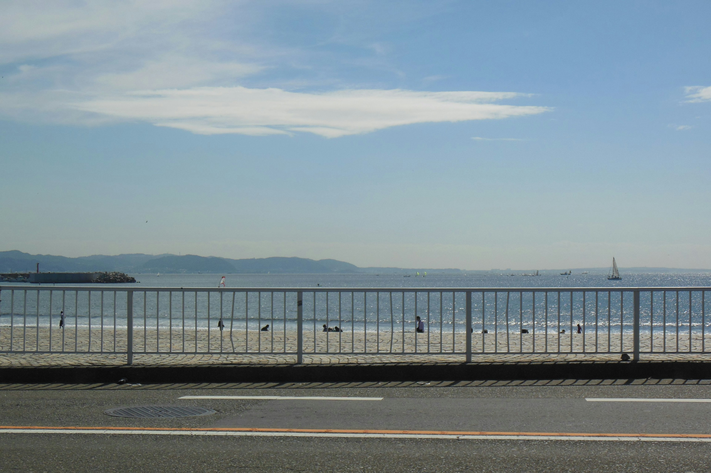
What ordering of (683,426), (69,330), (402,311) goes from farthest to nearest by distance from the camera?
(69,330), (402,311), (683,426)

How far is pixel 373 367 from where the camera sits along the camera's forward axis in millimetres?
9156

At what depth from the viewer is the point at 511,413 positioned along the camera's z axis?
6.76m

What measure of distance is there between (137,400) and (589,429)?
509 centimetres

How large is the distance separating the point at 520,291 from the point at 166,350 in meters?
5.75

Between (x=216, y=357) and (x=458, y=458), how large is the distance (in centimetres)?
621

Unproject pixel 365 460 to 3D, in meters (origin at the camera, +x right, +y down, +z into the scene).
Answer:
(0.08, 1.77, 5.09)

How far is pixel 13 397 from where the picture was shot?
26.2 ft

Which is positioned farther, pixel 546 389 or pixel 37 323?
pixel 37 323

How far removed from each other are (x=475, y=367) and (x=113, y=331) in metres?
6.62

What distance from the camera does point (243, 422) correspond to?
646cm

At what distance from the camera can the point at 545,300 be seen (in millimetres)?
8961

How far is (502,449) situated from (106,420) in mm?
3994

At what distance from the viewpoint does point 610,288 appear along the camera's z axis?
9.34 meters

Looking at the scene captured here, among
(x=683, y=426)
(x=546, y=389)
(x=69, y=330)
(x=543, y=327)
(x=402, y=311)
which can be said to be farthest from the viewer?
(x=543, y=327)

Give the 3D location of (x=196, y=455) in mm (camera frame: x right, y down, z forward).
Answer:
(-1303, 1794, 5277)

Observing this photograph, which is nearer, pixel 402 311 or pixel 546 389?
pixel 546 389

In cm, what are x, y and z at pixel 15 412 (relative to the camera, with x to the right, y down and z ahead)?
(-373, 193, 705)

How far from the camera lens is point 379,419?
656cm

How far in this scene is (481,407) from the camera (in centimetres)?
711

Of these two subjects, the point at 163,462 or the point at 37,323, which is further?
the point at 37,323

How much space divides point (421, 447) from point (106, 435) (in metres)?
2.92

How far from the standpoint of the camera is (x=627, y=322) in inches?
2413
